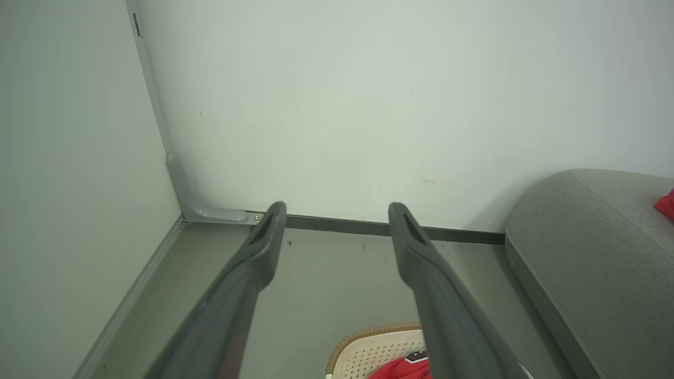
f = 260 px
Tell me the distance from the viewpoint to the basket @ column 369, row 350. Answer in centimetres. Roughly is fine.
43 cm
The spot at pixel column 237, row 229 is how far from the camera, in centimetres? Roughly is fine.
73 cm
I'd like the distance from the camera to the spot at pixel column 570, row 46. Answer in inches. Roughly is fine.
19 in
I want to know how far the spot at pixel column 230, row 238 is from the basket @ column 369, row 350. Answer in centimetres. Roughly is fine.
48 cm
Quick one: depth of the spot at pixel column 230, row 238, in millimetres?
703 mm
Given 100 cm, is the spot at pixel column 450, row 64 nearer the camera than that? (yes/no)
yes
